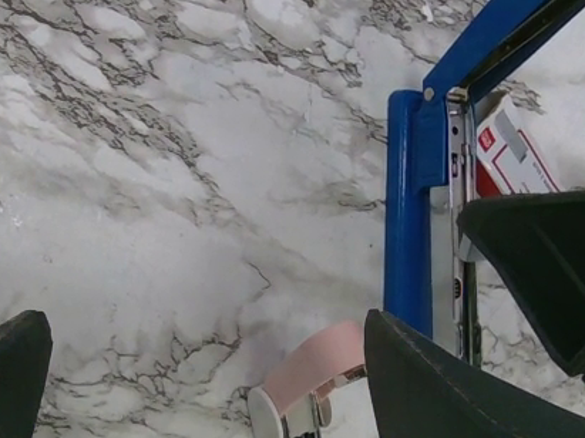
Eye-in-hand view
**Give me the range from the camera to the spot at pixel column 246, row 373. [cm]**
around 25.9 cm

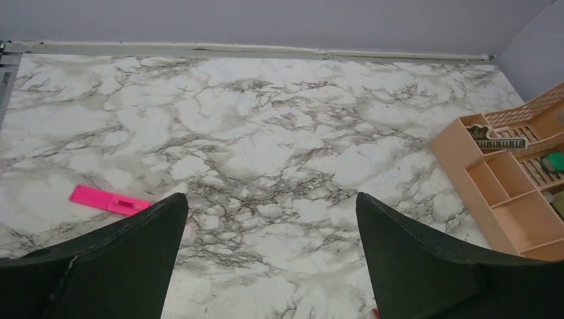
**Give me the range from the camera to the spot at pixel column 24, row 95. [cm]**
around 45.9 cm

